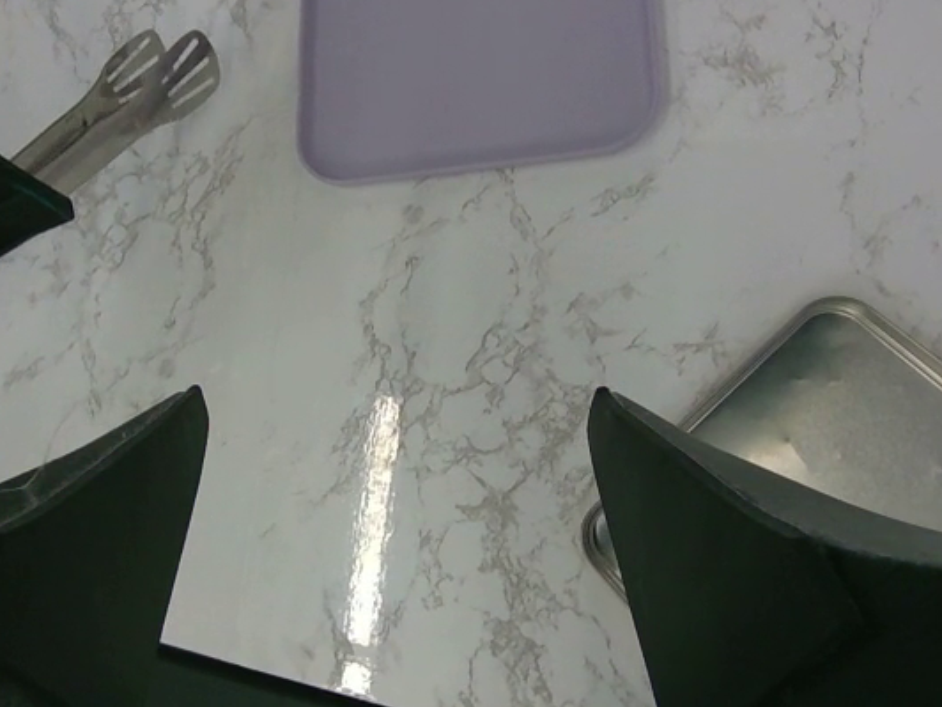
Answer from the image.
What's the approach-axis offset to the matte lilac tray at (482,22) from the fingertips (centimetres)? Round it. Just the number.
34
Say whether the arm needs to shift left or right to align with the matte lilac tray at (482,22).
right
